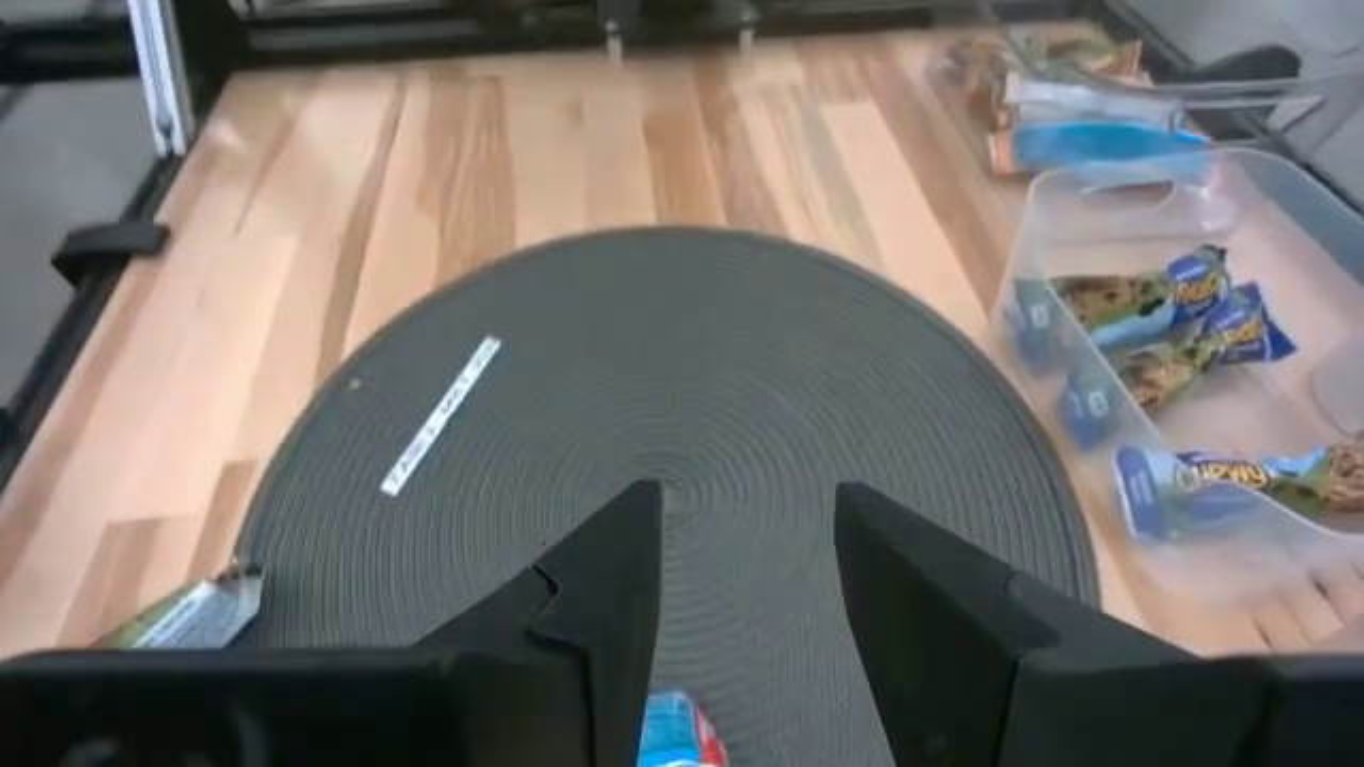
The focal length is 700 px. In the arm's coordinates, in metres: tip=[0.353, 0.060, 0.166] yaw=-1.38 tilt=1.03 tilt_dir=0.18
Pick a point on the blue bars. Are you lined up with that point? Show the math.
Blue bars: pixel (680, 733)
Spot straight below the gripper: (710, 736)
Offset right in the picture ≈ -0.010 m
Offset up in the picture ≈ 0.000 m
Picture right, in the arm's axes = (cos(yaw), sin(yaw)) = (cos(-1.38), sin(-1.38)) = (0.190, -0.982)
Picture up, in the arm's axes = (-sin(yaw), cos(yaw)) = (0.982, 0.190)
Move = offset right × picture right + offset up × picture up = -0.010 × (0.190, -0.982) + 0.000 × (0.982, 0.190) = (-0.002, 0.010) m
Target = tip + move = (0.353, 0.060) + (-0.002, 0.010) = (0.351, 0.070) m
Distance to move = √((-0.002)² + 0.010²) = 0.010 m
Lined up (within 0.02 m)? 0.010 < 0.02, so yes
